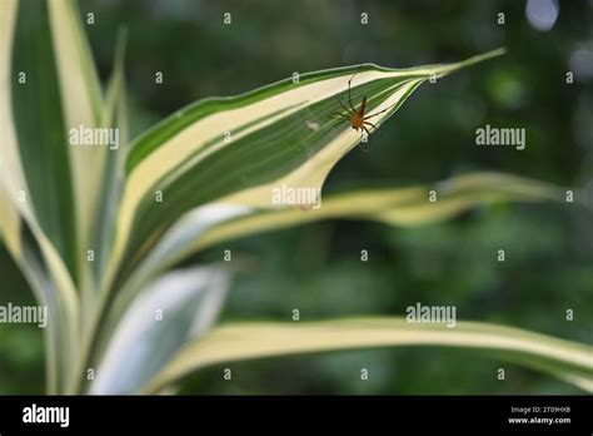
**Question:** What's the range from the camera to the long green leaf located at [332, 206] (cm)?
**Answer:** 48.4

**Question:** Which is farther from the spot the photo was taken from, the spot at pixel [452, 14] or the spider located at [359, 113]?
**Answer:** spot at pixel [452, 14]

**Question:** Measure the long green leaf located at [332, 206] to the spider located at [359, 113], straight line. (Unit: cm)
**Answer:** 8.1

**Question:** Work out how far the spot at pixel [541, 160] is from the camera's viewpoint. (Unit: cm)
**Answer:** 54.4

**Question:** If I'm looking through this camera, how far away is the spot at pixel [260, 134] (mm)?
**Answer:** 408

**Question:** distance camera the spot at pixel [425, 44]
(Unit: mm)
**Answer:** 563

